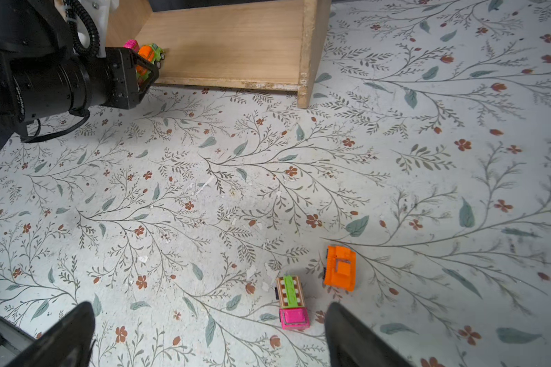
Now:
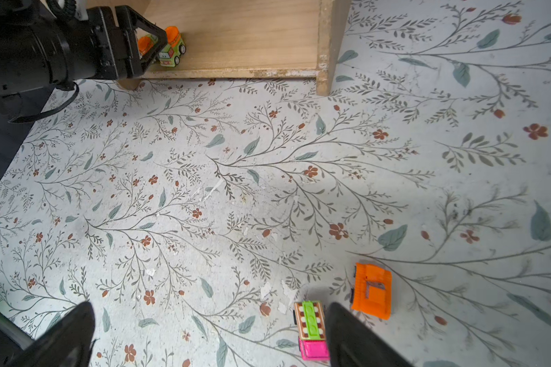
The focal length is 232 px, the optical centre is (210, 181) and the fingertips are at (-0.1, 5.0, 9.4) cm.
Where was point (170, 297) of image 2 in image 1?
[162, 281]
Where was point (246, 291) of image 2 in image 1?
[233, 273]
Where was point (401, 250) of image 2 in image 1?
[364, 235]
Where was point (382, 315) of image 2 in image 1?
[348, 288]
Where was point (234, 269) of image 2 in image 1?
[222, 255]
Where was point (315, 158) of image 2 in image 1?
[295, 160]
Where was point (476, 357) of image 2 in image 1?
[420, 318]
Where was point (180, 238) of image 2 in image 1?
[173, 227]
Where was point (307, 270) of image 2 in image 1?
[287, 253]
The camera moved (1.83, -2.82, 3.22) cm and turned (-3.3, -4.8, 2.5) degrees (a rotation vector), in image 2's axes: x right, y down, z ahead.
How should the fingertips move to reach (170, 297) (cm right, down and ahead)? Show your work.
In image 1: (162, 281)
Lens distortion: small
Corrected for the turn = (162, 281) rotated by (3.3, 4.8, -2.5) degrees = (187, 266)
Parallax in y = 266 − 297 = -31 px
Pixels from centre = 266 − 181 = 85 px
Depth = (focal length × move down − pixels from centre × move ahead) / parallax = (232 × (-2.82) − 85 × 3.22) / (-31) = (-654.24 − 273.7) / (-31) = -927.94 / (-31) = 29.9 cm
Right of the camera ≈ -5.1 cm
Down from the camera ≈ 14.0 cm
From the fingertips = (right, down, depth) − fingertips = (-5.1, 14.0, 29.9) − (-0.1, 5.0, 9.4) = (-5.0, 9.0, 20.5) cm
Would the fingertips close on that exact spot? no
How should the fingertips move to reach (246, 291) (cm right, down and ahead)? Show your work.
In image 1: (233, 273)
Lens distortion: small
Corrected for the turn = (233, 273) rotated by (3.3, 4.8, -2.5) degrees = (256, 257)
Parallax in y = 257 − 291 = -34 px
Pixels from centre = 257 − 181 = 76 px
Depth = (focal length × move down − pixels from centre × move ahead) / parallax = (232 × (-2.82) − 76 × 3.22) / (-34) = (-654.24 − 244.72) / (-34) = -898.96 / (-34) = 26.4 cm
Right of the camera ≈ 4.2 cm
Down from the camera ≈ 11.7 cm
From the fingertips = (right, down, depth) − fingertips = (4.2, 11.7, 26.4) − (-0.1, 5.0, 9.4) = (4.3, 6.7, 17.0) cm
Would the fingertips close on that exact spot? no
